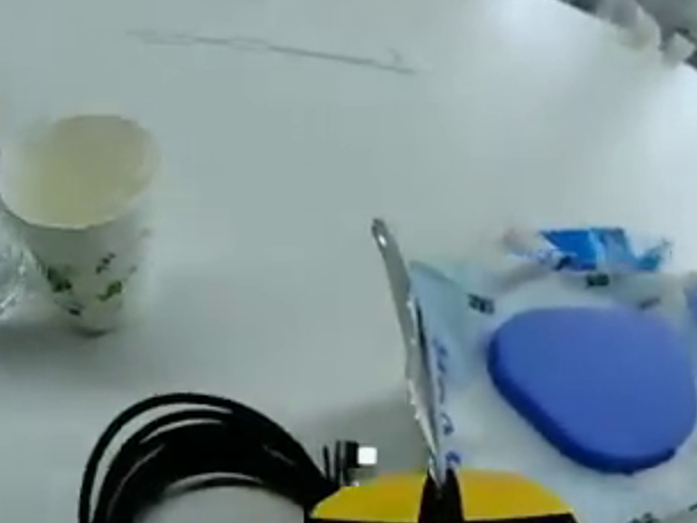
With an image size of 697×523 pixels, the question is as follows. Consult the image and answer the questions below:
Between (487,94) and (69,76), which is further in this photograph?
(487,94)

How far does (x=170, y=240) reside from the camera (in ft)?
0.857

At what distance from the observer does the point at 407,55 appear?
48.7 centimetres

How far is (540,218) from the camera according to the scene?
361mm

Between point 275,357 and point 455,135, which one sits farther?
point 455,135

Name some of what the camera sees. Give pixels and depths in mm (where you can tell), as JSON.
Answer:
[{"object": "coiled black cable", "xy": [183, 492]}, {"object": "paper cup", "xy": [81, 215]}, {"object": "white table", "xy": [332, 44], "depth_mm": 461}]

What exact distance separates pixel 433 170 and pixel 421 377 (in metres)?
0.255

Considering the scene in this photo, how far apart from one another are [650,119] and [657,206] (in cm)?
27.1

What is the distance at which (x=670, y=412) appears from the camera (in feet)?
0.510

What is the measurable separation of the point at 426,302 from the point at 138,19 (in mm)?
434

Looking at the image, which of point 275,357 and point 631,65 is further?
point 631,65

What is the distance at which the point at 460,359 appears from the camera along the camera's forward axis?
152mm

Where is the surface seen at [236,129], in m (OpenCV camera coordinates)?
(-0.083, -0.095, 0.337)

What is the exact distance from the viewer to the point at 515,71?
1.800 feet

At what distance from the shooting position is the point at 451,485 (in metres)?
0.102

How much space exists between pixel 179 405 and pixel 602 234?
33.5cm

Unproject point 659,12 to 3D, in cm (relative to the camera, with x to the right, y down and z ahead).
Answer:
(146.9, -124.8, 178.6)

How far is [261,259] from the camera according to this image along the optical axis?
0.269m
